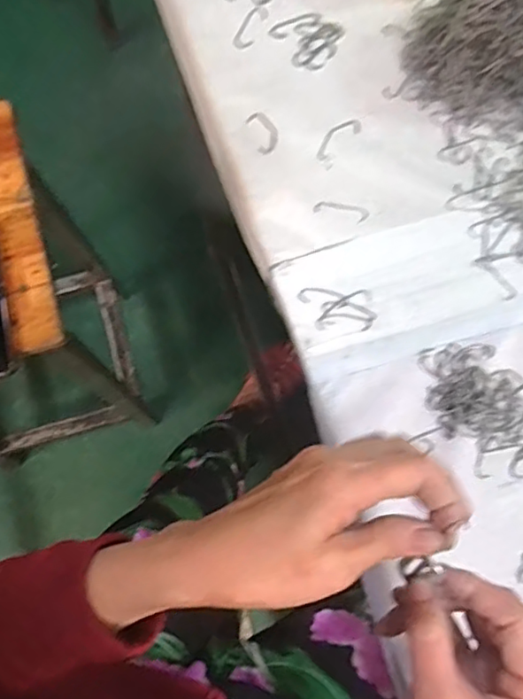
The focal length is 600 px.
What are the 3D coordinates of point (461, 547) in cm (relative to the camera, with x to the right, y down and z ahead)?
(14.3, 14.1, 42.3)

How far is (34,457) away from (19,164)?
707 millimetres

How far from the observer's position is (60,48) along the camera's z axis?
155.1cm

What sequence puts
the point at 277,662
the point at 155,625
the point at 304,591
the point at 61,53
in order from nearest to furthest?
1. the point at 304,591
2. the point at 155,625
3. the point at 277,662
4. the point at 61,53

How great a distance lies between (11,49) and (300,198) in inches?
55.20

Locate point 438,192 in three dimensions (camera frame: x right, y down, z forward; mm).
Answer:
(144, -127, 494)

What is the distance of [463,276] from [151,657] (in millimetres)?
390

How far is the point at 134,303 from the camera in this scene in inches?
50.87

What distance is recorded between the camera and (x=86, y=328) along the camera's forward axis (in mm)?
1320

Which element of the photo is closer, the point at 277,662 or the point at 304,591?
the point at 304,591

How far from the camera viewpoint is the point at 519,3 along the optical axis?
1.413 ft

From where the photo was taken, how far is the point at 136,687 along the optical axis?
1.328 ft

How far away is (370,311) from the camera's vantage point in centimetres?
46.4

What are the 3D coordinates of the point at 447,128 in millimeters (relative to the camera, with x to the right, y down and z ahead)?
(156, -185, 511)

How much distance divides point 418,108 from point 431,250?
129 millimetres

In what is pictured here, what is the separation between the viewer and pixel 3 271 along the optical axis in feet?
2.084

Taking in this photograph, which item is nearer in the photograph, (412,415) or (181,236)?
(412,415)

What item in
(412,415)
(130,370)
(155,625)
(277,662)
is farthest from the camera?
(130,370)

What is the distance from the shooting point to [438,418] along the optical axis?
0.442 meters

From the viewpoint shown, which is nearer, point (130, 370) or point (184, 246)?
point (130, 370)

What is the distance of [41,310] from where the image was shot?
0.620 meters

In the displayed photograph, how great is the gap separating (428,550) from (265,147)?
355 mm

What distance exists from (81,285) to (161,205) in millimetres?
400
